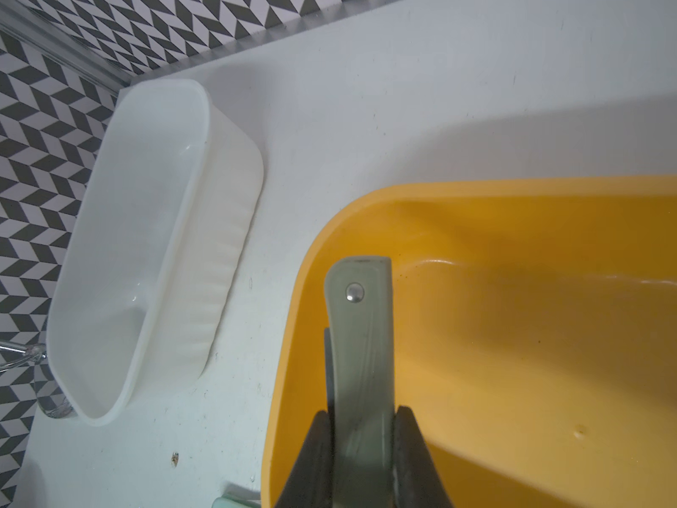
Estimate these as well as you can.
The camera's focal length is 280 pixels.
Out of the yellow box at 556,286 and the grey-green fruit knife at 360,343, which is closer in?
The grey-green fruit knife
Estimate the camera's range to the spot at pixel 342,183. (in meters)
0.211m
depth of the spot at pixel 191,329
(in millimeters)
213mm
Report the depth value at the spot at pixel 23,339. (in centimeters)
40.6cm
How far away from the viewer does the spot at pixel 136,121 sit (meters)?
0.267m
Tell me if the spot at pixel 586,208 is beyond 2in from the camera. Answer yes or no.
Yes
